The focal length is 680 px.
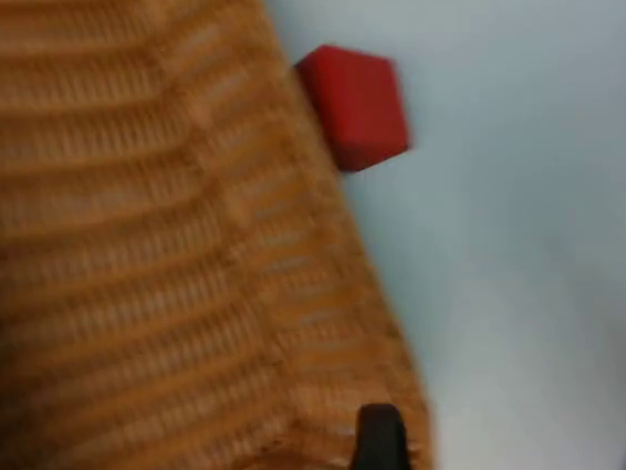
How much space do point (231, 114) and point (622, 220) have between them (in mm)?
367

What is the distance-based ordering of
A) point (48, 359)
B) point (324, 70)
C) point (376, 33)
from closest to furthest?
1. point (48, 359)
2. point (324, 70)
3. point (376, 33)

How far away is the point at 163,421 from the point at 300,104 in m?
0.152

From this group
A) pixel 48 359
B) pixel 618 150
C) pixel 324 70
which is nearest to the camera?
pixel 48 359

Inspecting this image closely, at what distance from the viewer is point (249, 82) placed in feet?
1.038

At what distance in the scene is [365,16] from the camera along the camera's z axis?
17.44 inches

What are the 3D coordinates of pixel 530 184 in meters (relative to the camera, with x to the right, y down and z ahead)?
(0.157, -0.037, 0.494)

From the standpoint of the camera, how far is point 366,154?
364mm

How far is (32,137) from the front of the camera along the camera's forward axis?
0.954 ft

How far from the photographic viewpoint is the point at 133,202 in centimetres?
30.9

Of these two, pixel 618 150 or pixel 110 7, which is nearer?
pixel 110 7

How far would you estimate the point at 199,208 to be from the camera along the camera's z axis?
0.328 m

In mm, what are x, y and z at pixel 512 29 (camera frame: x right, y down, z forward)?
(154, -158, 532)

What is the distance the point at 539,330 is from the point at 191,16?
0.973 ft

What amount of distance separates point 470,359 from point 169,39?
24.9cm

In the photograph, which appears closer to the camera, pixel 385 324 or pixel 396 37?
pixel 385 324

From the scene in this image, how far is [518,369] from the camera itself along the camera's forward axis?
0.433 m

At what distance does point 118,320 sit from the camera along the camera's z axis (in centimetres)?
29.3

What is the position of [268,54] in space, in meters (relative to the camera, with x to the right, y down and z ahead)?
(-0.020, -0.081, 0.307)

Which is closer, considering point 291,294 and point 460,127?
point 291,294

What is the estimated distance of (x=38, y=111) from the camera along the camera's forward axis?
0.295 meters

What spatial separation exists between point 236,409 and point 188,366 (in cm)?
3.1

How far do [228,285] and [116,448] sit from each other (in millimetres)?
89
